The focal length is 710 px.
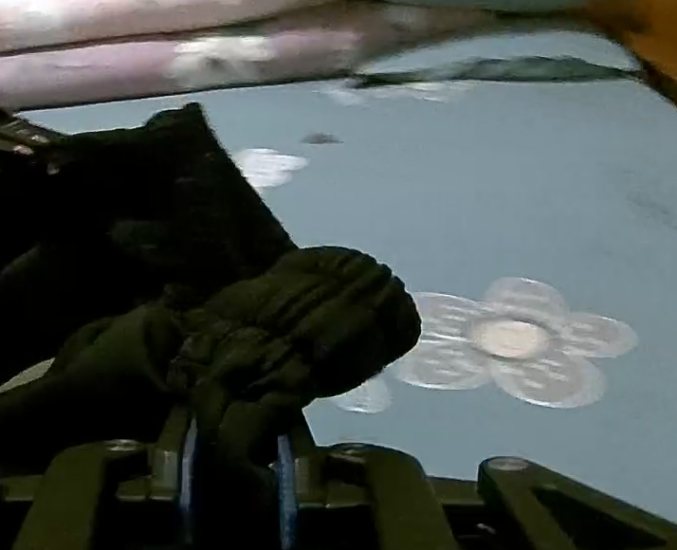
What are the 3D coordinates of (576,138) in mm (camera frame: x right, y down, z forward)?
(266, -146, 741)

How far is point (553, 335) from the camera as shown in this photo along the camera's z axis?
1.474 feet

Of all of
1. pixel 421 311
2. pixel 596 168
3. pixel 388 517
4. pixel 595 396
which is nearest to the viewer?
pixel 388 517

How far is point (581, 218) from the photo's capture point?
22.95 inches

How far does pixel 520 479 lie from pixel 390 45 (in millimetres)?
990

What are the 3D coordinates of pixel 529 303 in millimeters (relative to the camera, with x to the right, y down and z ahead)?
(134, 20, 482)

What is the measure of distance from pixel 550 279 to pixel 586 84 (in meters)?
0.520

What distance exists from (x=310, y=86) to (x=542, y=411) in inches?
29.54

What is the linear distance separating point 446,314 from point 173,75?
714mm

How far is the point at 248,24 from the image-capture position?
1.023m

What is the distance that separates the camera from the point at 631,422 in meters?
0.371

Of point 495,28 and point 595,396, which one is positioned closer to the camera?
point 595,396

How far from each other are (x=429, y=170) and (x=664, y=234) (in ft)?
0.809

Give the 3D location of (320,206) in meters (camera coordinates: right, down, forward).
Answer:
(-0.016, -0.062, 0.638)

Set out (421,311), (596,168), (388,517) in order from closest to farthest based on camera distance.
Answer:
(388,517) → (421,311) → (596,168)

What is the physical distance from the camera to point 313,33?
1.012m

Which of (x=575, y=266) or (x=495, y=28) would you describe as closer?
(x=575, y=266)

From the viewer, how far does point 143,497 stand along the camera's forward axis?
3.50 inches

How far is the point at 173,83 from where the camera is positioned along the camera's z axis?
1.030 m

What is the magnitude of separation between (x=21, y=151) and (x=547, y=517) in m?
0.219

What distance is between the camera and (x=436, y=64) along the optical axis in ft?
3.141

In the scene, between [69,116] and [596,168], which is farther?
[69,116]

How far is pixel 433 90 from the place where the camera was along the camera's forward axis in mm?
933
